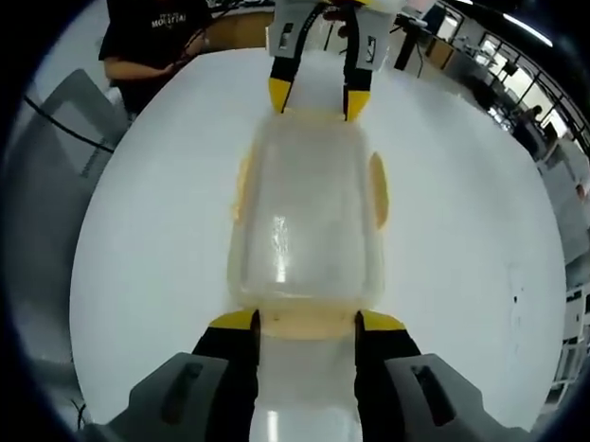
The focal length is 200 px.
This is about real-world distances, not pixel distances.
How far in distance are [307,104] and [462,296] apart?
28.4 cm

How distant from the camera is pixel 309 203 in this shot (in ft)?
0.49

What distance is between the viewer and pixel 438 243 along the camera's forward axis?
15.9 cm

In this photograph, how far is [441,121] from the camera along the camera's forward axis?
0.817ft

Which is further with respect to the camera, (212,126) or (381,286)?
(212,126)

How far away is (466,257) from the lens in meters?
0.15

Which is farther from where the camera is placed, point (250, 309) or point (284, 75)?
point (284, 75)

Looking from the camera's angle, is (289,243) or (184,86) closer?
(289,243)

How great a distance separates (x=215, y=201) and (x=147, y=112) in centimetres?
24.0

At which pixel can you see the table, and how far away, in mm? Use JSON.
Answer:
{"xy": [153, 239], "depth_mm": 147}

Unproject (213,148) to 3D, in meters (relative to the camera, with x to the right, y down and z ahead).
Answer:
(-0.085, -0.076, 0.188)

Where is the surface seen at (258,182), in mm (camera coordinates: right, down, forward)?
(-29, -31, 155)

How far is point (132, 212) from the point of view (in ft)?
0.51

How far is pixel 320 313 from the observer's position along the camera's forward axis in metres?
0.12

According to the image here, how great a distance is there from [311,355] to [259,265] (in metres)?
0.08

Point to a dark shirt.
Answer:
(153, 31)

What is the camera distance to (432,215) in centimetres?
17.1

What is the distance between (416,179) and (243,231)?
182 millimetres

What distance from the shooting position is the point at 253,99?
224 mm
